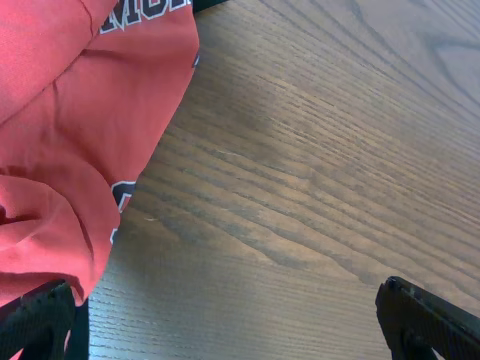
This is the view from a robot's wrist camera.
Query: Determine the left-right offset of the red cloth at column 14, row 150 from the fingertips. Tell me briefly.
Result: Just about 9.6 cm left.
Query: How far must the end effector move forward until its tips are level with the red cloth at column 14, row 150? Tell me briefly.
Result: 6.7 cm or so.
